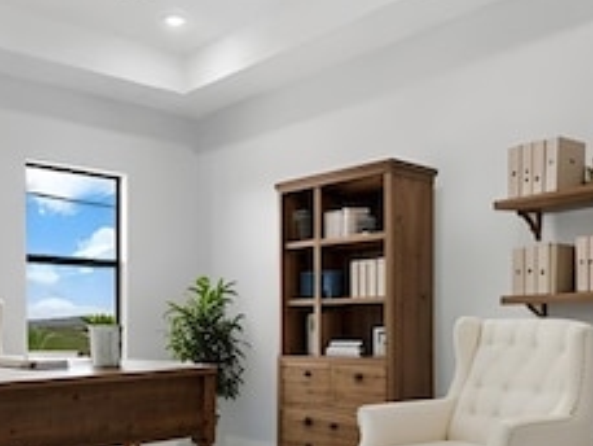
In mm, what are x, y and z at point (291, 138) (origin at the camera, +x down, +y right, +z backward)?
(-578, -49, -5720)

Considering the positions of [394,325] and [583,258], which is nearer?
[583,258]

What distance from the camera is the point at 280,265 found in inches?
201

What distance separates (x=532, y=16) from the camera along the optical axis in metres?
4.33

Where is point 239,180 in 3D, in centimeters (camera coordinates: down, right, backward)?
(-31, -46, -613)

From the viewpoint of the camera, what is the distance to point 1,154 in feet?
17.6

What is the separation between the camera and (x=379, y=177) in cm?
467

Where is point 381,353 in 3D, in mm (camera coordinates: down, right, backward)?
(772, 490, -4458)

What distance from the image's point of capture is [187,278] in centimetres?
635

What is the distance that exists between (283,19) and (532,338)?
2730mm

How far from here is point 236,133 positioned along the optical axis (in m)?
6.21

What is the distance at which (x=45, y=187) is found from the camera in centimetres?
570

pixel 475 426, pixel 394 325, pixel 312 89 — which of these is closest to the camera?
pixel 475 426

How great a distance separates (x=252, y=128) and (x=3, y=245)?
2.04m

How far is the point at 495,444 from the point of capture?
2.97 metres

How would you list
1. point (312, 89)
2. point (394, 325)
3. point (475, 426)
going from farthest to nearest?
point (312, 89) → point (394, 325) → point (475, 426)

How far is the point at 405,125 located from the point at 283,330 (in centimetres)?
150

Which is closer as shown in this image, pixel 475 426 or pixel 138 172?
pixel 475 426

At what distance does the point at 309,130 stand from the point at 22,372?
2.92 meters

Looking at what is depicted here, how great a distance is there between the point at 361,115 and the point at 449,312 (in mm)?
1473

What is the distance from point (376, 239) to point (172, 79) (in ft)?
7.53

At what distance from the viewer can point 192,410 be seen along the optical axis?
362 centimetres

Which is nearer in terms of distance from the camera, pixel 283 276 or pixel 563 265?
pixel 563 265
